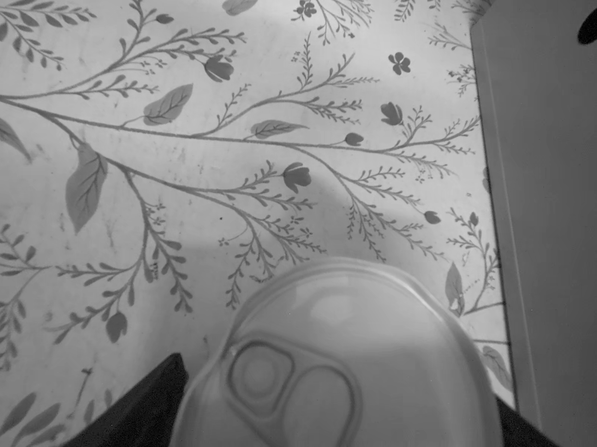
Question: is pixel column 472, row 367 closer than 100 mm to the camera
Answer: Yes

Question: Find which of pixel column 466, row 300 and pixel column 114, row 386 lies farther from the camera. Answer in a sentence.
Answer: The farther one is pixel column 466, row 300.

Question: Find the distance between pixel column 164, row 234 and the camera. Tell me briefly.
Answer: Somewhere near 119 mm.

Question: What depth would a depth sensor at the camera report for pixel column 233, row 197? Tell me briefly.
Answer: Estimated at 128 mm.

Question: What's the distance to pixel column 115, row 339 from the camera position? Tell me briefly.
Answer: Roughly 106 mm.

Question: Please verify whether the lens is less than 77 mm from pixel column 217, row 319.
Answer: No

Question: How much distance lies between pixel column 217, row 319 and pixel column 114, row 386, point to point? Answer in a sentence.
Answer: The distance is about 43 mm.

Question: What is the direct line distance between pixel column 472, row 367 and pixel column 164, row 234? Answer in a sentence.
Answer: I'd say 124 mm.

